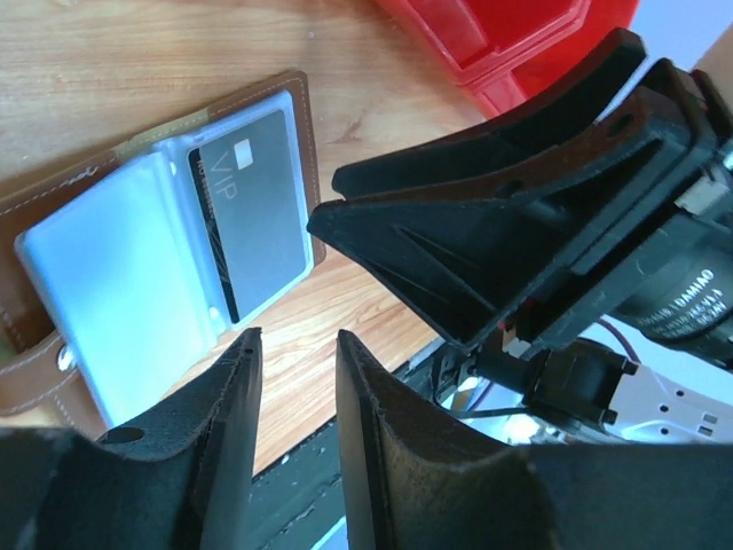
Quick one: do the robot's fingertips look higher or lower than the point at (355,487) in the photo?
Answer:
In the photo, the robot's fingertips appear higher than the point at (355,487).
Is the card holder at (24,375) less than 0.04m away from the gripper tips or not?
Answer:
No.
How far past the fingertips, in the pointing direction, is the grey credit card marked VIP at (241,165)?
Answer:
About 0.084m along the axis.
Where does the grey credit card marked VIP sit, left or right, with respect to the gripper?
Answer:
Left!
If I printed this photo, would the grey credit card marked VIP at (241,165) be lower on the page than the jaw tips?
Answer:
No.
